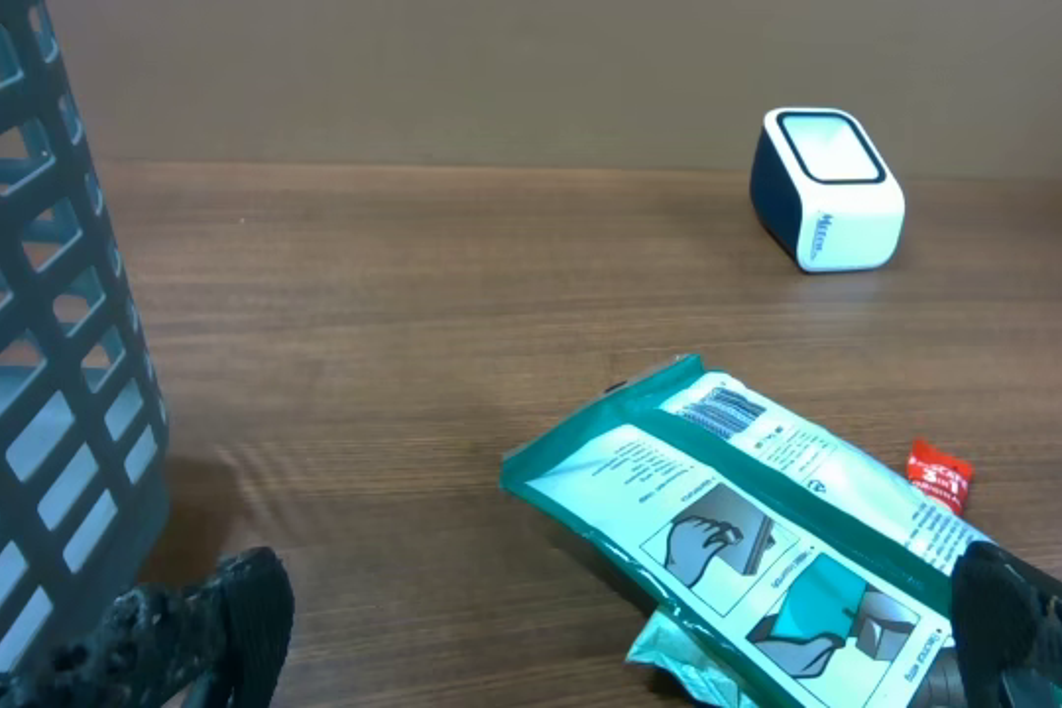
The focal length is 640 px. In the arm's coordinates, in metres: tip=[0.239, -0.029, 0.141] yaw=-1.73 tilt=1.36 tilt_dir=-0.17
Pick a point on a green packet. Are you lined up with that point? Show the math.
Green packet: pixel (789, 551)
Where the gripper would land if it went straight down: below the picture
Gap right in the picture ~ 0.072 m
Gap up in the picture ~ 0.088 m
Picture right, in the arm's axes = (cos(yaw), sin(yaw)) = (cos(-1.73), sin(-1.73)) = (-0.159, -0.987)
Picture up, in the arm's axes = (-sin(yaw), cos(yaw)) = (0.987, -0.159)
Move = gap right * picture right + gap up * picture up = 0.072 * (-0.159, -0.987) + 0.088 * (0.987, -0.159) = (0.075, -0.085) m
New position = tip + move = (0.239, -0.029) + (0.075, -0.085) = (0.314, -0.114) m
Distance to move = sqrt(0.075**2 + (-0.085)**2) = 0.113 m
Lined up (within 0.02 m)? 0.113 >= 0.02, so no
